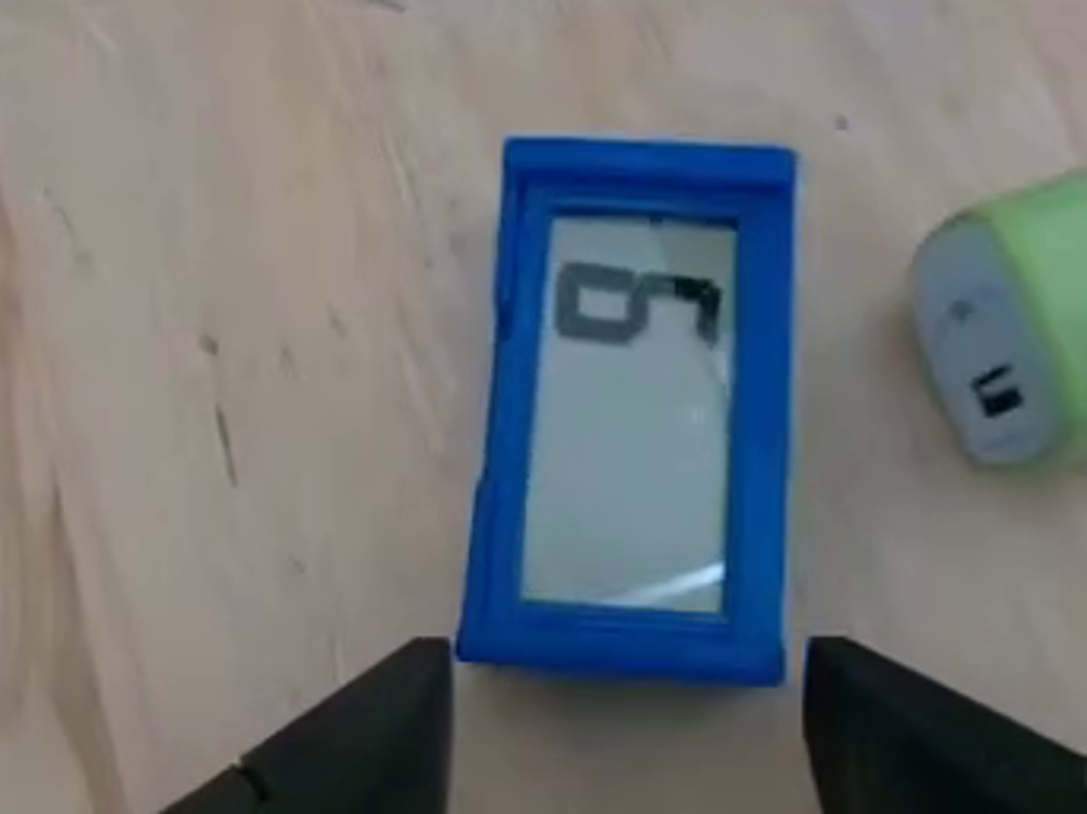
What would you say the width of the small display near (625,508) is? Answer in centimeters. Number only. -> 2.2
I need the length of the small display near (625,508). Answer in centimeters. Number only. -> 4.6
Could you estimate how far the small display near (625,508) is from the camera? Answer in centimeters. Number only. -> 11.6
